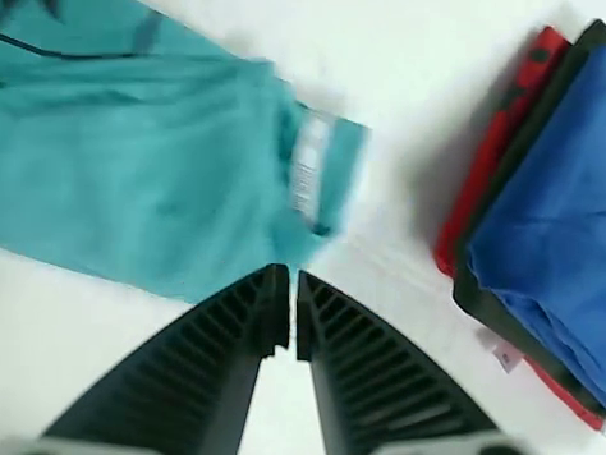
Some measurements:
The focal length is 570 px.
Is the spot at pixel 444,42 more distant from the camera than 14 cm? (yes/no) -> yes
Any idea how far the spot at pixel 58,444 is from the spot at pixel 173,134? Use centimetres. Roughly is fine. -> roughly 19 cm
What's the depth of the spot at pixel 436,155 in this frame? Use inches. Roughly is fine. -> Close to 11 in.
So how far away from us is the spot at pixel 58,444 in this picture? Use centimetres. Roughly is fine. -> Approximately 8 cm.
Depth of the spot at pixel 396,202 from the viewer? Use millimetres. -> 283 mm.
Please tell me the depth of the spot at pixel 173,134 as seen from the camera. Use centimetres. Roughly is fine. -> Roughly 25 cm.
